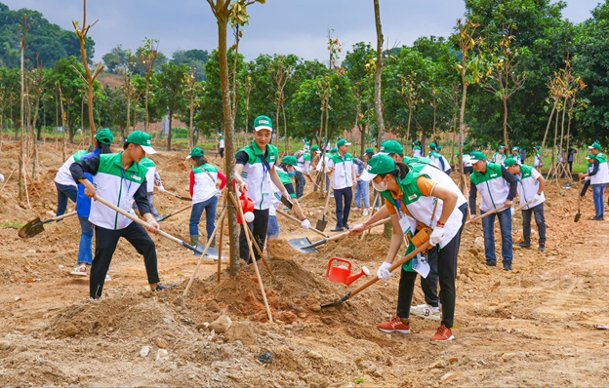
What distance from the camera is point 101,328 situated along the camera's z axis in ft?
13.8

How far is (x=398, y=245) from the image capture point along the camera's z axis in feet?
16.1

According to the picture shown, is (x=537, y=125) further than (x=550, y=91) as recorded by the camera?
Yes

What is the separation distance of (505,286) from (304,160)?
10.1m

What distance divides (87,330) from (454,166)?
23.1m

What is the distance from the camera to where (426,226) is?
4680mm

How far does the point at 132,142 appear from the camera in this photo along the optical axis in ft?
16.1

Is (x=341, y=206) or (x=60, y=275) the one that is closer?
(x=60, y=275)

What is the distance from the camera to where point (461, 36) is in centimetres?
1053

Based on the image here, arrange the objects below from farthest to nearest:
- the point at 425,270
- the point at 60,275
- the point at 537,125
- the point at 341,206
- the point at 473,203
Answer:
the point at 537,125
the point at 341,206
the point at 473,203
the point at 60,275
the point at 425,270

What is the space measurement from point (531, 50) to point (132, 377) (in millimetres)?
22818

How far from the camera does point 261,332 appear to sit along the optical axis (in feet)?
13.6

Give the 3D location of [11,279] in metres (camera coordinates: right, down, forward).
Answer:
(-3.79, 1.10, 6.95)

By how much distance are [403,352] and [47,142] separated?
37674 mm

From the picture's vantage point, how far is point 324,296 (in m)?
5.27

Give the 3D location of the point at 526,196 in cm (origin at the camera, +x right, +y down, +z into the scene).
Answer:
(417, 5, 1009)

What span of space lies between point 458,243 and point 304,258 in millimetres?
3764

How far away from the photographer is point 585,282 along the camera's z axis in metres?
7.60

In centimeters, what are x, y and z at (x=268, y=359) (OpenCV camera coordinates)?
(-25, 116, 377)

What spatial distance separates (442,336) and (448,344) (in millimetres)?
112

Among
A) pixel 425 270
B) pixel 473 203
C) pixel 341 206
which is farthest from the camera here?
pixel 341 206

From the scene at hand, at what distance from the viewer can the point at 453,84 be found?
21.4m

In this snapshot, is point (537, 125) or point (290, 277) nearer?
point (290, 277)
